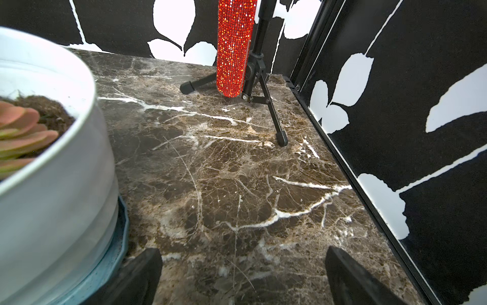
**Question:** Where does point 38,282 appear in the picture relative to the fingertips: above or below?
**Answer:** below

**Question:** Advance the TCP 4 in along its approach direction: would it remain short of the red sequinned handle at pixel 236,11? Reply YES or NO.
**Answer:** YES

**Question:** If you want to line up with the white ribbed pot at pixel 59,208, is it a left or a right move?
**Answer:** left

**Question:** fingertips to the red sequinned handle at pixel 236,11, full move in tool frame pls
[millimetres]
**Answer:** left: 7 mm; up: 132 mm; forward: 143 mm

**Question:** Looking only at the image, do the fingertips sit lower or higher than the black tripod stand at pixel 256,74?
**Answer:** lower

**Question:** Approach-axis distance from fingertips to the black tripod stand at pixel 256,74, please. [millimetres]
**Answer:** around 220 mm

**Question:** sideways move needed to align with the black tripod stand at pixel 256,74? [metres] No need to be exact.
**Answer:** right: 0.02 m

